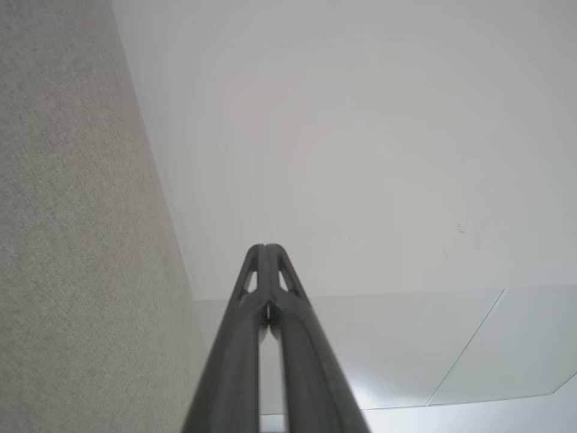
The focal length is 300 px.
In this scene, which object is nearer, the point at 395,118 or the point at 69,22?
the point at 69,22

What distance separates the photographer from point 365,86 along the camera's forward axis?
0.45m

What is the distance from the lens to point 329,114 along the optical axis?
0.46 metres

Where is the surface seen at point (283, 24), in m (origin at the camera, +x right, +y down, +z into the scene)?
(-0.008, -0.267, 0.396)

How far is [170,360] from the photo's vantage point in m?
0.40

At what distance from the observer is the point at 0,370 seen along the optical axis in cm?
13.9

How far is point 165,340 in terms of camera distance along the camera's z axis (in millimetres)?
375

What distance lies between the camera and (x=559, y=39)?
425mm

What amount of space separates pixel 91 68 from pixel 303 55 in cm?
28.2

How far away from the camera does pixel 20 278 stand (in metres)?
0.15

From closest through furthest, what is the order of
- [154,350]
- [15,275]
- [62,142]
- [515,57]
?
[15,275], [62,142], [154,350], [515,57]

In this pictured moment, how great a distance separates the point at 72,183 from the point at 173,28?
31.5 cm

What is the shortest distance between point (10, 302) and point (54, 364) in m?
0.06

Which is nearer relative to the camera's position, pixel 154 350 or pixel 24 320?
pixel 24 320

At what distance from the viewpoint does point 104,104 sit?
0.810ft

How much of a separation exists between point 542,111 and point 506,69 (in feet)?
0.34

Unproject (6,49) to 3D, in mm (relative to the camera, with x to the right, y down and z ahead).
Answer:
(-157, -93, 143)

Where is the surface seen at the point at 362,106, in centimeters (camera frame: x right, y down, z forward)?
(11.4, -17.2, 46.1)

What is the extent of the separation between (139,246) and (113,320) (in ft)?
0.28

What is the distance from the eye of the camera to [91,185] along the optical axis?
21.9cm

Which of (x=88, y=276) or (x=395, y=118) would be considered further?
(x=395, y=118)

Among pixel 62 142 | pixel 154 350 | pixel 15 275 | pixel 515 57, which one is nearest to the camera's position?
pixel 15 275
